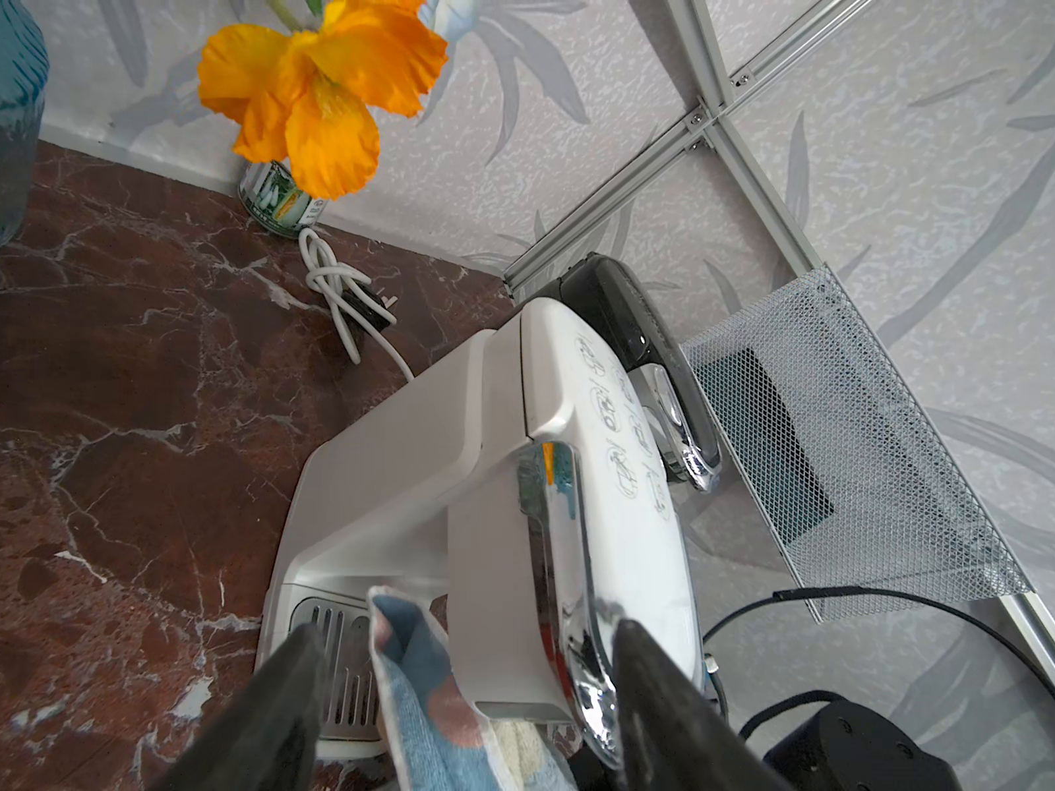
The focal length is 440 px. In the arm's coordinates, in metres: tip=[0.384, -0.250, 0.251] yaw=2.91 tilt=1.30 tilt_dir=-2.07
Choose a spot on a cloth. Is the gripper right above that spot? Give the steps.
Cloth: at (455, 751)
Where the gripper would land: (145, 739)
Gap right in the picture ~ 0.105 m
Gap up in the picture ~ -0.005 m
Picture right, in the arm's axes = (cos(yaw), sin(yaw)) = (cos(2.91), sin(2.91)) = (-0.973, 0.230)
Picture up, in the arm's axes = (-sin(yaw), cos(yaw)) = (-0.230, -0.973)
Move = gap right * picture right + gap up * picture up = 0.105 * (-0.973, 0.230) + (-0.005) * (-0.230, -0.973) = (-0.101, 0.029) m
Goal = tip + move = (0.384, -0.250) + (-0.101, 0.029) = (0.283, -0.221) m
Length of the move = sqrt((-0.101)**2 + 0.029**2) = 0.105 m
Lined up (within 0.02 m)? 0.105 >= 0.02, so no
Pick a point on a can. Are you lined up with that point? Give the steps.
Can: at (279, 204)
Where the gripper would land: (145, 739)
Gap right in the picture ~ -0.060 m (measured in the arm's xy plane; from this camera angle, the point appears right of the landing spot)
Gap up in the picture ~ 0.374 m
Picture right, in the arm's axes = (cos(yaw), sin(yaw)) = (cos(2.91), sin(2.91)) = (-0.973, 0.230)
Picture up, in the arm's axes = (-sin(yaw), cos(yaw)) = (-0.230, -0.973)
Move = gap right * picture right + gap up * picture up = -0.060 * (-0.973, 0.230) + 0.374 * (-0.230, -0.973) = (-0.028, -0.378) m
Goal = tip + move = (0.384, -0.250) + (-0.028, -0.378) = (0.356, -0.628) m
Length of the move = sqrt((-0.028)**2 + (-0.378)**2) = 0.379 m
Lined up (within 0.02 m)? 0.379 >= 0.02, so no
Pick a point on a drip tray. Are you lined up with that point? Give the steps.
Drip tray: at (349, 712)
Where the gripper would land: (145, 739)
Gap right in the picture ~ 0.104 m
Gap up in the picture ~ 0.018 m
Picture right, in the arm's axes = (cos(yaw), sin(yaw)) = (cos(2.91), sin(2.91)) = (-0.973, 0.230)
Picture up, in the arm's axes = (-sin(yaw), cos(yaw)) = (-0.230, -0.973)
Move = gap right * picture right + gap up * picture up = 0.104 * (-0.973, 0.230) + 0.018 * (-0.230, -0.973) = (-0.105, 0.006) m
Goal = tip + move = (0.384, -0.250) + (-0.105, 0.006) = (0.279, -0.244) m
Length of the move = sqrt((-0.105)**2 + 0.006**2) = 0.105 m
Lined up (within 0.02 m)? 0.105 >= 0.02, so no
